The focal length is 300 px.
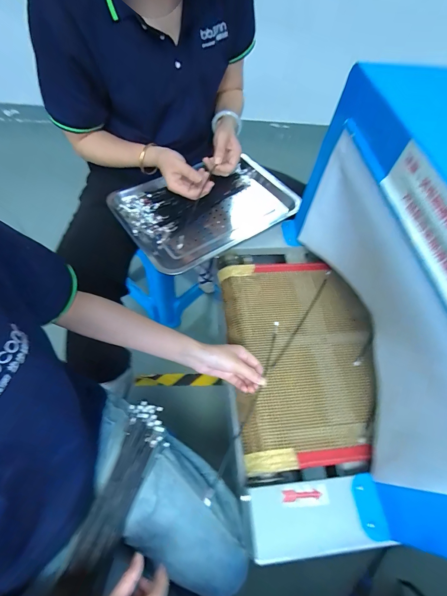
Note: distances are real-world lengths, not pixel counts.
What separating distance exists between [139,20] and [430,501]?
2.848 ft

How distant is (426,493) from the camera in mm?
334

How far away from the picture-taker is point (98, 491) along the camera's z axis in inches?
18.16

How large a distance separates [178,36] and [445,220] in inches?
24.62

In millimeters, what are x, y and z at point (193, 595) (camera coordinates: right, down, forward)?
(-47, 458, 456)

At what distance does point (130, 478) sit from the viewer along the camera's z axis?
0.476m

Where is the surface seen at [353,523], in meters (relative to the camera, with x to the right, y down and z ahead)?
(0.184, 0.318, 0.419)

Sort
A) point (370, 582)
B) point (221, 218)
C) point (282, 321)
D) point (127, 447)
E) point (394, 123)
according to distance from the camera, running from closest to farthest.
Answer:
point (394, 123), point (127, 447), point (282, 321), point (221, 218), point (370, 582)

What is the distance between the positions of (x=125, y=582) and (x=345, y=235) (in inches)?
22.76

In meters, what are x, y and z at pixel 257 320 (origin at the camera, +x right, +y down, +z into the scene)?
(0.067, 0.044, 0.587)

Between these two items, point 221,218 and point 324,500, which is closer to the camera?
point 324,500

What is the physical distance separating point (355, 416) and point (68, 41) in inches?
32.82

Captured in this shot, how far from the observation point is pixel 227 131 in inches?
25.48

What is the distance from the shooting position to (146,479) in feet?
1.574

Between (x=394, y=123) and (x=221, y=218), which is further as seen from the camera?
(x=221, y=218)

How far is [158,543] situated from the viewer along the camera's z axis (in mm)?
451

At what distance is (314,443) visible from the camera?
0.471 meters

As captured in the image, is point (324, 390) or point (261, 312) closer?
point (324, 390)

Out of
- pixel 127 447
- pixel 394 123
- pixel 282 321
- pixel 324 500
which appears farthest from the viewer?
pixel 282 321

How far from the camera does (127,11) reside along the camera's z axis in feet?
1.774

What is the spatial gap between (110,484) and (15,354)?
0.999 feet

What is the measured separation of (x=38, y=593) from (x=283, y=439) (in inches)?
15.42

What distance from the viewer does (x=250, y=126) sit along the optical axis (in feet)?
6.161
